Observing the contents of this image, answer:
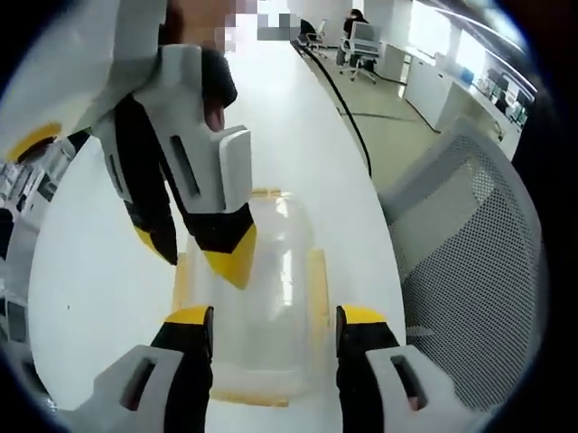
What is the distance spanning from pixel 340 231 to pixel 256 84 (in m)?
0.501

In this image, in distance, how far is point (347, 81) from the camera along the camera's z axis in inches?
86.64

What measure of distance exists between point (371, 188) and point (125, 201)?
283mm

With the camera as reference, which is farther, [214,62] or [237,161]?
[237,161]

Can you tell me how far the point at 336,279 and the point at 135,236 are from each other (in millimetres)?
302

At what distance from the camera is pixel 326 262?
20.9cm

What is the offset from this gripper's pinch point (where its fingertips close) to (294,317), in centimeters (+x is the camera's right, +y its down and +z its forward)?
(1.4, 5.4, 5.8)

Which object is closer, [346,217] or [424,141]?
[346,217]

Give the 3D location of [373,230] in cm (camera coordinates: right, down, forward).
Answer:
(11.4, 1.5, 22.4)

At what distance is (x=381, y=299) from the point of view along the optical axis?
18.3 cm

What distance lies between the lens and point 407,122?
1.681 m

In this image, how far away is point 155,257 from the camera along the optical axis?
223 millimetres

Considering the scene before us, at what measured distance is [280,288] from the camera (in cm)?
19.9

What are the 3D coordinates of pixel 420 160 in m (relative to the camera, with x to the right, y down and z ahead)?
(0.169, -0.073, 0.184)

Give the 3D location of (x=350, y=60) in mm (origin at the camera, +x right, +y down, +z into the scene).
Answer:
(1104, -2603, 2193)

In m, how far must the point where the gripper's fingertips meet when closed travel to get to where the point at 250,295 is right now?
0.087

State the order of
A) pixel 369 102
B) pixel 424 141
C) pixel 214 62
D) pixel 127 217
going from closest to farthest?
1. pixel 214 62
2. pixel 127 217
3. pixel 424 141
4. pixel 369 102

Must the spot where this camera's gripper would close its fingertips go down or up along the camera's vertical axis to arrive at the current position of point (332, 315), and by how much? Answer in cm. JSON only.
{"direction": "down", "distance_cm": 5.2}

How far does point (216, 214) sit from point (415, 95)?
120.50 inches

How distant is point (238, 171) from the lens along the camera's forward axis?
2.78 inches

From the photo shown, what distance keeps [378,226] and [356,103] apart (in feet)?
7.328

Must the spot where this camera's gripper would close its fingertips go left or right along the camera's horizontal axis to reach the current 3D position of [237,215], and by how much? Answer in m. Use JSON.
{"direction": "left", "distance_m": 0.018}

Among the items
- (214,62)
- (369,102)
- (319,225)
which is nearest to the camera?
(214,62)

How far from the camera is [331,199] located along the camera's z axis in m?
0.249

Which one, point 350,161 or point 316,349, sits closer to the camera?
point 316,349

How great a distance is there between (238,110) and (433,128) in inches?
100.72

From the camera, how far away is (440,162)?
0.159 m
